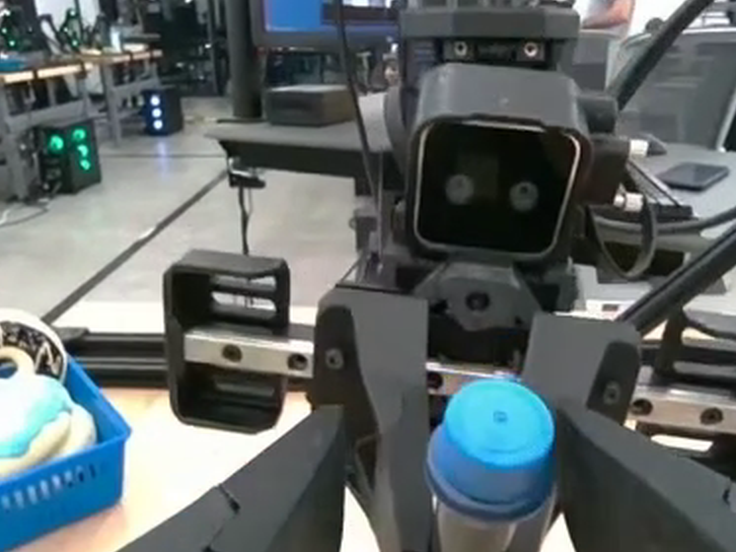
(1) The blue-capped bottle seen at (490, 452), left or right of the fingertips, and how much? (in mm)
Solution: right 5 mm
